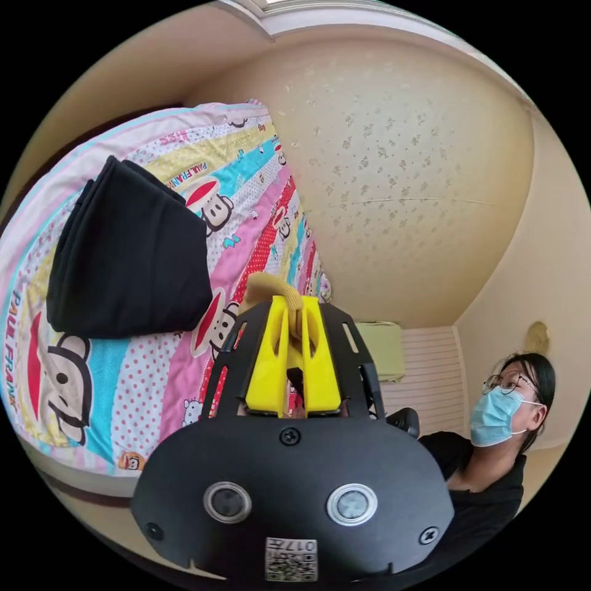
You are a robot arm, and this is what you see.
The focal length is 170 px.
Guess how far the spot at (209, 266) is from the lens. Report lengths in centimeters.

~55 cm

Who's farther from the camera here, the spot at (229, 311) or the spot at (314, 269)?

the spot at (314, 269)

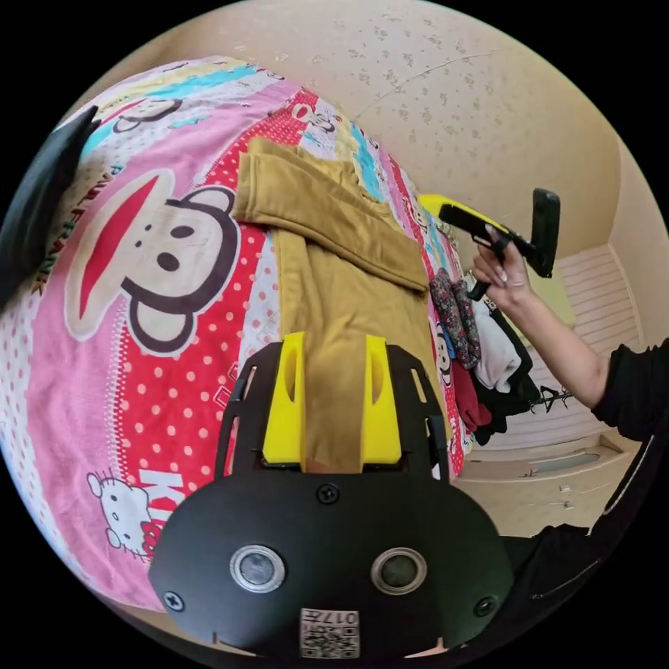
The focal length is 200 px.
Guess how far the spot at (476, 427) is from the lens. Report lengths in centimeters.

~88 cm

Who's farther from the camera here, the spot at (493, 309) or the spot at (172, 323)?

the spot at (493, 309)

